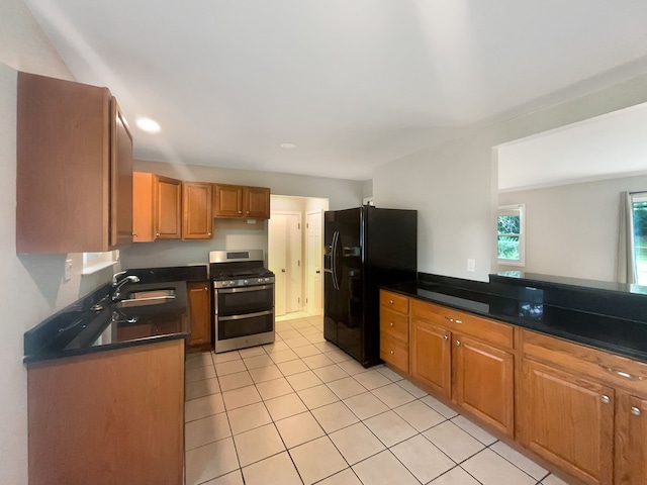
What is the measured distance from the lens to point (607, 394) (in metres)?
1.36

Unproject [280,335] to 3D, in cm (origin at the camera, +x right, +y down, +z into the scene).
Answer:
(-63, 137, 389)

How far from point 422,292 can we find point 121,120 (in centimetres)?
263

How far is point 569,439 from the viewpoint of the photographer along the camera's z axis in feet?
4.89

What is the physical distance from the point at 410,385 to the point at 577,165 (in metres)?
3.82

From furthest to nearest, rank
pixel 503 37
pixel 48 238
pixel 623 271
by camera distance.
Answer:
pixel 623 271 > pixel 503 37 > pixel 48 238

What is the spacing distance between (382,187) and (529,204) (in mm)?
3742

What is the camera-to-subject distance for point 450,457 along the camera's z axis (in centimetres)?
175

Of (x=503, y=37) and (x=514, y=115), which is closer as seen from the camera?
(x=503, y=37)

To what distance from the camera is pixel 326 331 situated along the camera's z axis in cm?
365

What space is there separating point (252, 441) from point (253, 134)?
2604 millimetres

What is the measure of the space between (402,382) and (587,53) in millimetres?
2793

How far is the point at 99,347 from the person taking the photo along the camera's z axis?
1.27 m

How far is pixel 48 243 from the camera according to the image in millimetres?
1118

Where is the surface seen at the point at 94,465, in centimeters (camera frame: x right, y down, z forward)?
(-108, 105, 125)

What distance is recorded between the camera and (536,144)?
290cm

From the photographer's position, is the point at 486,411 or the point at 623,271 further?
the point at 623,271

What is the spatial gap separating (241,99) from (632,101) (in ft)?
8.40

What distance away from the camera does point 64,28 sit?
50.4 inches

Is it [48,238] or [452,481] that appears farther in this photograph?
[452,481]

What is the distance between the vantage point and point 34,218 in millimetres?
1109

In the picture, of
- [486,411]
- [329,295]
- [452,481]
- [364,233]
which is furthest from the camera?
[329,295]

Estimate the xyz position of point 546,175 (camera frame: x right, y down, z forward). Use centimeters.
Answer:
(368, -111, 438)
